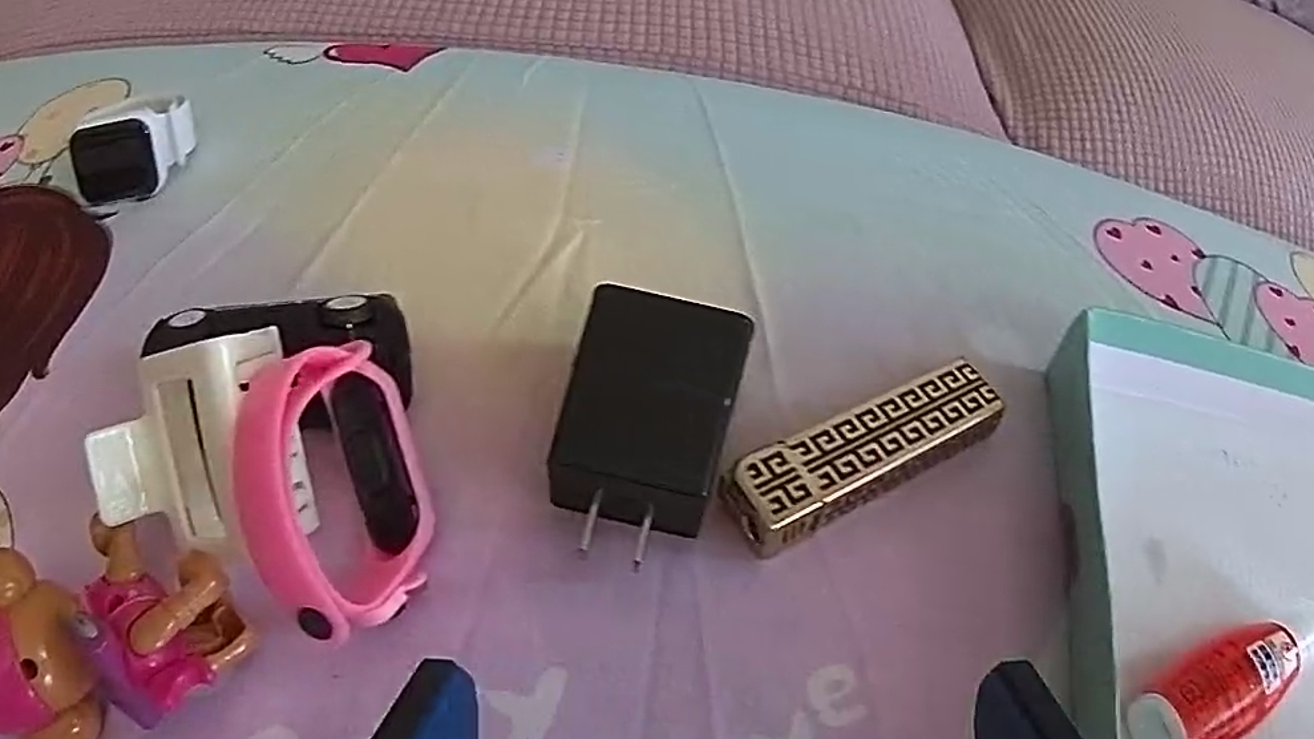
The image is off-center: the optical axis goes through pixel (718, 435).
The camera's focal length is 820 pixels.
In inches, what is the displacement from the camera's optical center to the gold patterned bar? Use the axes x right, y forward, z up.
(1.4, 7.9, 0.0)
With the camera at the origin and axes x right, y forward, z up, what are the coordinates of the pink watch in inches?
(-3.8, 7.5, -0.2)
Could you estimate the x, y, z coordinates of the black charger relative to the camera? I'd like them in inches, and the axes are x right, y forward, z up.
(-0.6, 7.3, 0.4)
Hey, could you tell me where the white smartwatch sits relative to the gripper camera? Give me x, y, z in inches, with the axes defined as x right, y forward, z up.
(-8.2, 8.5, 4.3)
